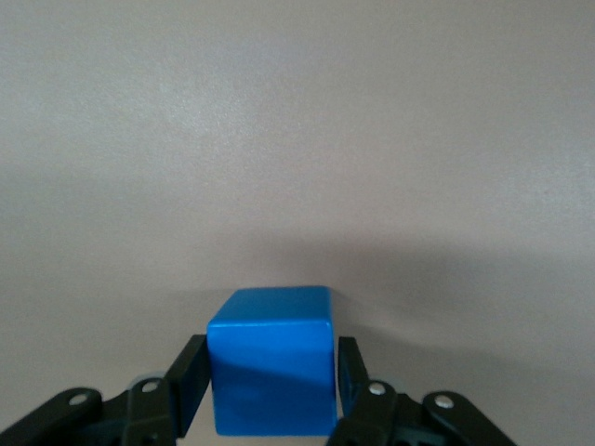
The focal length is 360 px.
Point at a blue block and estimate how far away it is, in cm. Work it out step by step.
Position in the image: (271, 362)
Opposite edges: (209, 364), (334, 360)
Size in the image = √((334 − 209)² + (364 − 360)²) = 125 px
Actual size ≈ 4.9 cm
Distance = focal length × actual size / size in the image = 360 × 4.9 / 125 = 14.1 cm
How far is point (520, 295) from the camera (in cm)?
18.1
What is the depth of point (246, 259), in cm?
18.8
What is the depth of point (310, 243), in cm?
18.5
